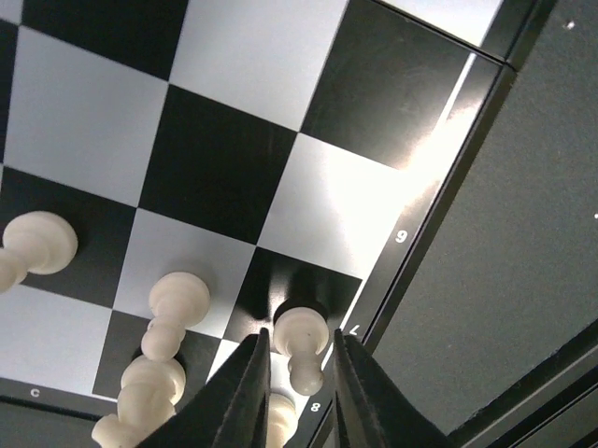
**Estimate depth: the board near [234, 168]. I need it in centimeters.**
9.0 cm

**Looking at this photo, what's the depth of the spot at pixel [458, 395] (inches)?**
5.6 in

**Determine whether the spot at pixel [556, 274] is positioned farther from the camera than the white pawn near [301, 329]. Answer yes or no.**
yes

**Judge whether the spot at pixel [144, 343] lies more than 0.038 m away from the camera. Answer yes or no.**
yes

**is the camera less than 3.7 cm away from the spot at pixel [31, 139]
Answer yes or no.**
no

